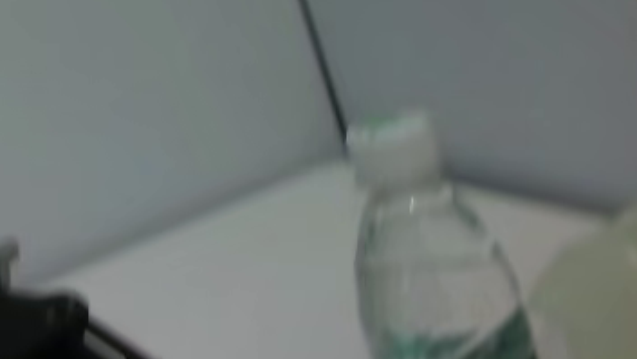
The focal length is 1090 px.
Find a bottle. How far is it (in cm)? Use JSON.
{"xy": [452, 338], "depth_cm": 38.8}
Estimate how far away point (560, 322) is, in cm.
47.5
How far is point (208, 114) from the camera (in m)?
0.959
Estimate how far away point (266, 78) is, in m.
0.980
